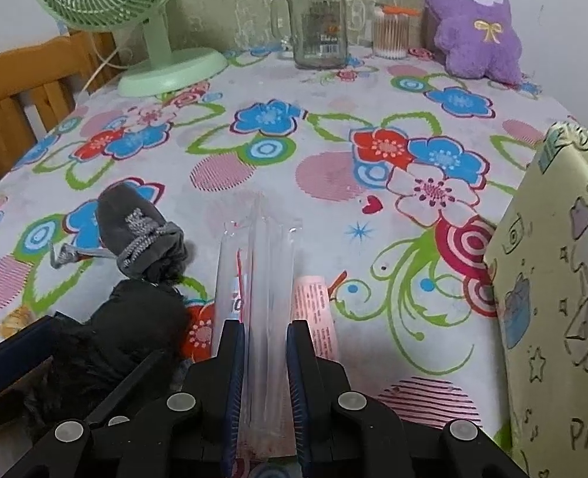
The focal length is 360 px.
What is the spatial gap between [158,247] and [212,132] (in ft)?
0.618

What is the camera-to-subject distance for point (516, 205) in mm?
145

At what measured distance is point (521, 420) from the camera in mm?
110

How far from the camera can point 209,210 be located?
0.808 feet

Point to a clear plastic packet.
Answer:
(261, 261)

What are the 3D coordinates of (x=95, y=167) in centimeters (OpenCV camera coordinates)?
(-19.2, -7.0, 30.9)

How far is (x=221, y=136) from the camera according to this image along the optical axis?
325 mm

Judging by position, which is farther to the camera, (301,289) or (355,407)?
(301,289)

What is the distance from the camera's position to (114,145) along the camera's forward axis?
339 mm

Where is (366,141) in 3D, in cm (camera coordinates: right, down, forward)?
(6.2, -8.2, 29.8)

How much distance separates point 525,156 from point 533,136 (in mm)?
54

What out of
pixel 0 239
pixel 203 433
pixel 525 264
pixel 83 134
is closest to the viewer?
pixel 203 433

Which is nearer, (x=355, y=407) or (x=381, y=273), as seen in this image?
(x=355, y=407)

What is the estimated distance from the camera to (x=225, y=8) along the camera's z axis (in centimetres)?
51.1

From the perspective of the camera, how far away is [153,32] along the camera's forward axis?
17.00 inches

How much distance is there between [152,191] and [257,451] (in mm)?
214

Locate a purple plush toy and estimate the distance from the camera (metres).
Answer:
[473,20], 0.380 metres

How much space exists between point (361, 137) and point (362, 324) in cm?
18.7

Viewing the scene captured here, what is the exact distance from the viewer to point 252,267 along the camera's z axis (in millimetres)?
148

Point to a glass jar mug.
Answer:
(317, 20)
